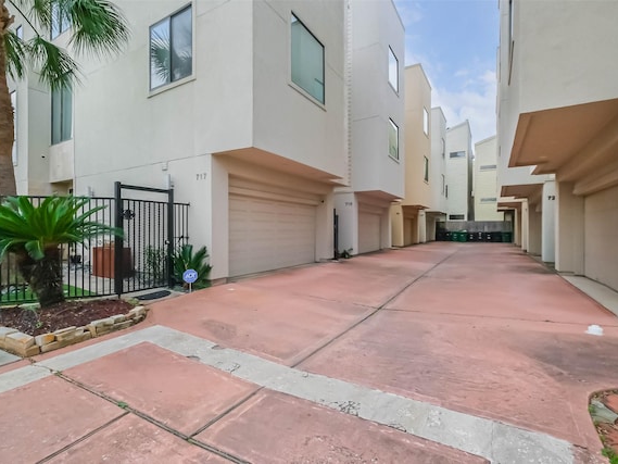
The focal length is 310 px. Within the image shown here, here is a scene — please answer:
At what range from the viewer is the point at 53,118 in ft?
41.7

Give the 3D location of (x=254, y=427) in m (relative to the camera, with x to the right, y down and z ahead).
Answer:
(-0.39, 1.41, 2.27)

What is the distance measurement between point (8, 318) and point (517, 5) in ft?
29.9

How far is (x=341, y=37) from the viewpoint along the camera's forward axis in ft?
35.9

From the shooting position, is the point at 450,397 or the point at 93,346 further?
the point at 93,346

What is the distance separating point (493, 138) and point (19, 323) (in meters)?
37.2

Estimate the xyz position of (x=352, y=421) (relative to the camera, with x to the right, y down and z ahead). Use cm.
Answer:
(32, 140, 233)

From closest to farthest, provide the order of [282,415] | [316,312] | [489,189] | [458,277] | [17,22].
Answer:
[282,415] → [316,312] → [458,277] → [17,22] → [489,189]

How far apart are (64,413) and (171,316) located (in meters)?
2.52

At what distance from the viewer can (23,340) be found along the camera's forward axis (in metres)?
3.54

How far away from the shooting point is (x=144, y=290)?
664 cm

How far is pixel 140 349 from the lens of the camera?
3.68m

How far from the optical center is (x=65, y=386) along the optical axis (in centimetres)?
284

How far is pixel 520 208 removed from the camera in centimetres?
2108

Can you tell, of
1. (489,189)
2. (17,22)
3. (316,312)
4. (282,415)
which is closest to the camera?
(282,415)

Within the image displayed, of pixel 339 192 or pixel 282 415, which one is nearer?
pixel 282 415

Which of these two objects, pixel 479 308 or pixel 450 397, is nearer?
pixel 450 397

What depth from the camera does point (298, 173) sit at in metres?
9.81

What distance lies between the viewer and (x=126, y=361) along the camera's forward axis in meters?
3.36

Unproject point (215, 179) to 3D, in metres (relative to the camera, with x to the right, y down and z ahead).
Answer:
(-2.14, -1.20, 7.24)

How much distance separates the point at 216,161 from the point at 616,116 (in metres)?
7.29

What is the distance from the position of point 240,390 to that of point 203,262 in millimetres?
4792

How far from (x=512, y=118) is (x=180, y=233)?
7.42m
